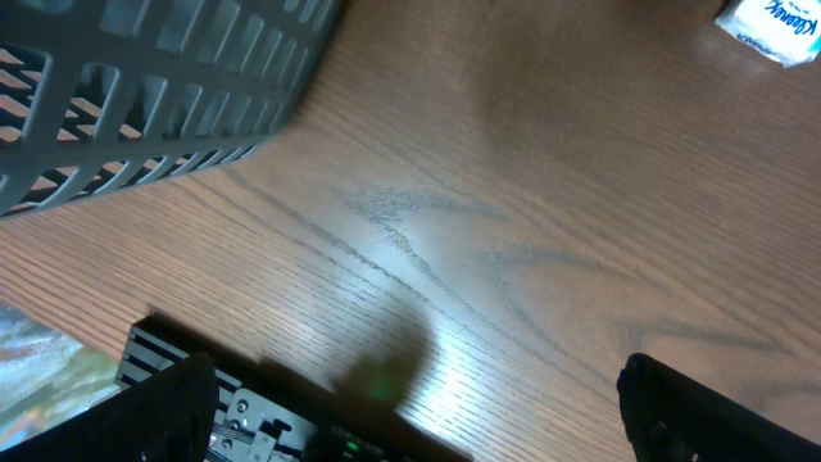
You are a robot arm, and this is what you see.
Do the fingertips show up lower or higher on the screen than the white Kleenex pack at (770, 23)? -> lower
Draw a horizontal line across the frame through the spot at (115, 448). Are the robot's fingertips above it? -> yes
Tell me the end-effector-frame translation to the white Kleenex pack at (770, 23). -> right by 200 millimetres, up by 75 millimetres, forward by 190 millimetres
